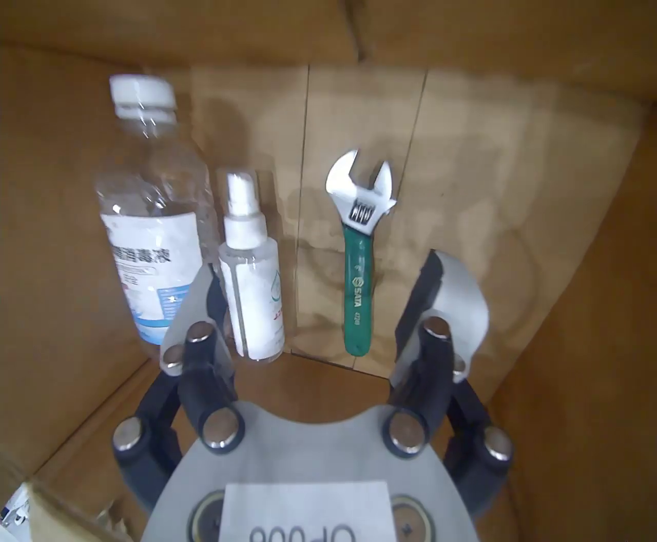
Query: Tell me the distance between the green-handled steel wrench located at (357, 256) and pixel (356, 255).
Result: 0.1 cm
Query: depth of the green-handled steel wrench located at (357, 256)
Result: 15.8 cm
Query: Looking at this photo, what's the depth of pixel (356, 255)?
Result: 15.8 cm
